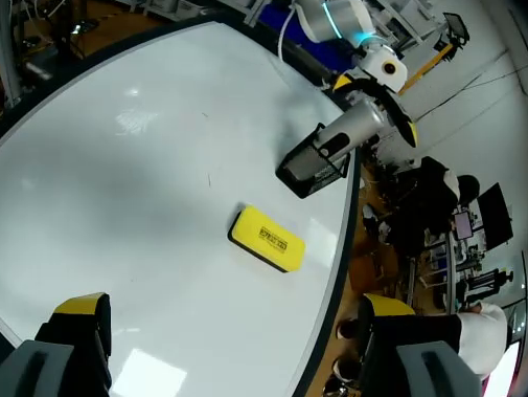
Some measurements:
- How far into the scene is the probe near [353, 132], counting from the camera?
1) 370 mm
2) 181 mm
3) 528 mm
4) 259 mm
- 4)
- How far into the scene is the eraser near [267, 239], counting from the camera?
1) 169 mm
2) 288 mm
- 2)
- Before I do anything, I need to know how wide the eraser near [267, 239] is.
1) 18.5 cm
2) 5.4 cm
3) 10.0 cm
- 2)
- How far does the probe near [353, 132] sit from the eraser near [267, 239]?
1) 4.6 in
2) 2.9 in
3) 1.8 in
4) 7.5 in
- 4)
